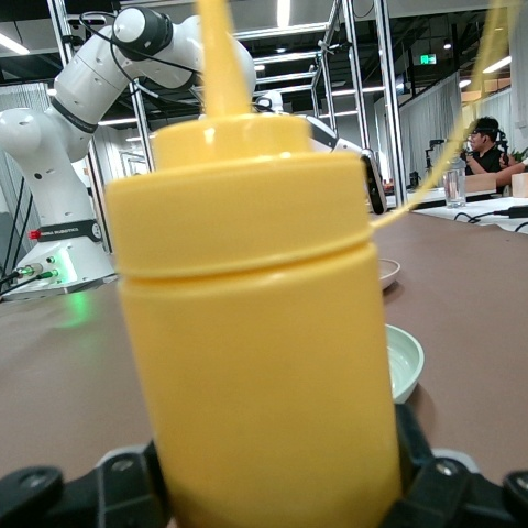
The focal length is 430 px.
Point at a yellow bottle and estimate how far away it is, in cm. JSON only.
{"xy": [251, 296], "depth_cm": 8.2}
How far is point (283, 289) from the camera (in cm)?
8.4
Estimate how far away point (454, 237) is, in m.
0.949
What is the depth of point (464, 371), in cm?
33.3
